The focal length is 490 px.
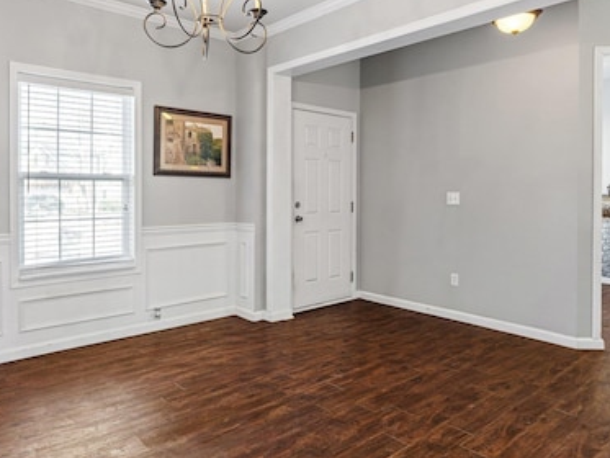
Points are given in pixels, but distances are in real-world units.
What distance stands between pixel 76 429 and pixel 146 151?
2344 mm

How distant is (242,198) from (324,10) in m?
1.90

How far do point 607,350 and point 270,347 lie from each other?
8.67 feet

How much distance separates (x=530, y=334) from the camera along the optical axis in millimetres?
4442

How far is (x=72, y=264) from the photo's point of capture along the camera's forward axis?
3757mm

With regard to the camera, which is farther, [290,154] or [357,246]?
[357,246]

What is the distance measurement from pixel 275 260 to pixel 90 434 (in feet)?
8.22

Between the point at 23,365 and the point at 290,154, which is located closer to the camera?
the point at 23,365

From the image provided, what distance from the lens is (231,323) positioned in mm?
4669

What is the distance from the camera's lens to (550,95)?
13.9ft

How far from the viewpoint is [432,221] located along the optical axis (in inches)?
201

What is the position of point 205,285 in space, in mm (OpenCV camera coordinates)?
(-980, 536, 4715)

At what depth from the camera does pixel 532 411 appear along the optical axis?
299 centimetres

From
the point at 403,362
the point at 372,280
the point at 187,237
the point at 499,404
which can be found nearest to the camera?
the point at 499,404

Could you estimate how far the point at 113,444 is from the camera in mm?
2443

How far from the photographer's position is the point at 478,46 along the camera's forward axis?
4645 mm

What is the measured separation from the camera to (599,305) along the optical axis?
4223 millimetres

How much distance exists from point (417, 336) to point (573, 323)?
1.20 meters

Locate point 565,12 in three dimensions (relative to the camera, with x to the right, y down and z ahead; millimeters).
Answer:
(2100, -1777, 4081)

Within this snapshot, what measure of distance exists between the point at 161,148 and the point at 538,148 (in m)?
3.27

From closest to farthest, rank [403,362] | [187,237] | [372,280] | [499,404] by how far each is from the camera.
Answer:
[499,404] → [403,362] → [187,237] → [372,280]

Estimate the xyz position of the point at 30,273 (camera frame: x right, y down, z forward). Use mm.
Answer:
(-2063, 334, 3531)
